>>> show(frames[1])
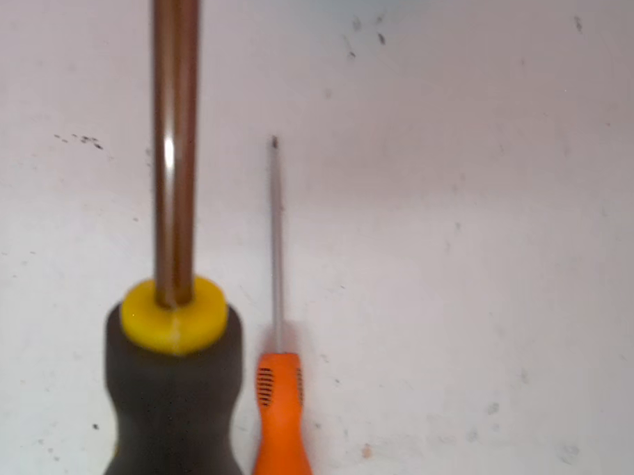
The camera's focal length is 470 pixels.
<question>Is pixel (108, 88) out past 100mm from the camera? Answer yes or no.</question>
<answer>yes</answer>
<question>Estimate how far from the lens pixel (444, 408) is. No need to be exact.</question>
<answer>Its depth is about 252mm.</answer>
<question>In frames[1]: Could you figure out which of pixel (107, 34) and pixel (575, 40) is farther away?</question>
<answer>The more distant is pixel (575, 40).</answer>
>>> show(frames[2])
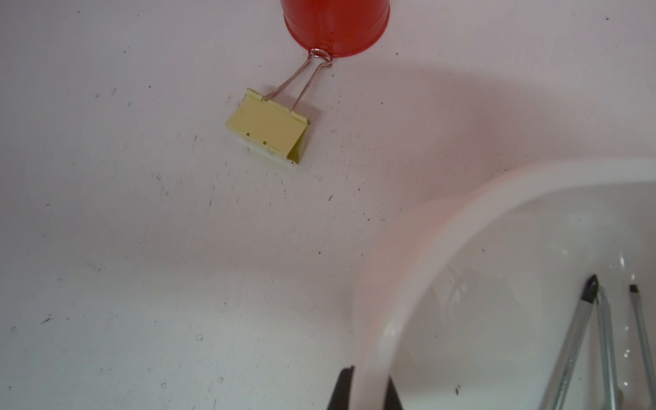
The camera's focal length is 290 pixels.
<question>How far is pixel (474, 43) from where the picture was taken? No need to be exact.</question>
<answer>I'd say 243mm.</answer>
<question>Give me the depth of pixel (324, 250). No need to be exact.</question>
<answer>It's 206mm away.</answer>
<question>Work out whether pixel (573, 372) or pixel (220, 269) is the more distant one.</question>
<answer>Pixel (220, 269) is further away.</answer>
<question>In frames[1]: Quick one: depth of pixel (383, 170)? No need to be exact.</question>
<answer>About 260mm from the camera.</answer>
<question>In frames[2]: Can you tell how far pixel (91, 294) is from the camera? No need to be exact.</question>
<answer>Maybe 216mm.</answer>
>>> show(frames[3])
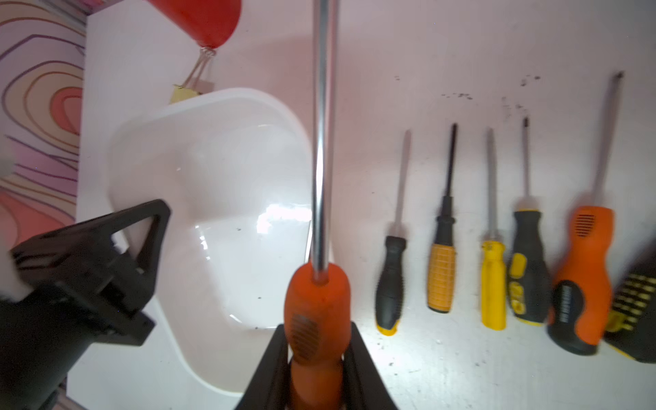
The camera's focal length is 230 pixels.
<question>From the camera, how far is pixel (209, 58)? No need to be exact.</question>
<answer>Pixel (209, 58) sits about 340mm away.</answer>
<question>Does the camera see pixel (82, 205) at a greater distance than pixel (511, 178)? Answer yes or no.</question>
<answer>yes</answer>
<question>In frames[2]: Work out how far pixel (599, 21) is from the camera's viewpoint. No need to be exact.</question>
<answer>237mm.</answer>
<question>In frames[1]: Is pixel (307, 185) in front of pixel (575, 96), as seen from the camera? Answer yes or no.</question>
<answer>yes</answer>
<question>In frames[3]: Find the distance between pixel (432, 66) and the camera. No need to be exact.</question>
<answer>232mm or so.</answer>
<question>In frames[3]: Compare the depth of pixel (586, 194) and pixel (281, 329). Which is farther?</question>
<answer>That's pixel (586, 194).</answer>
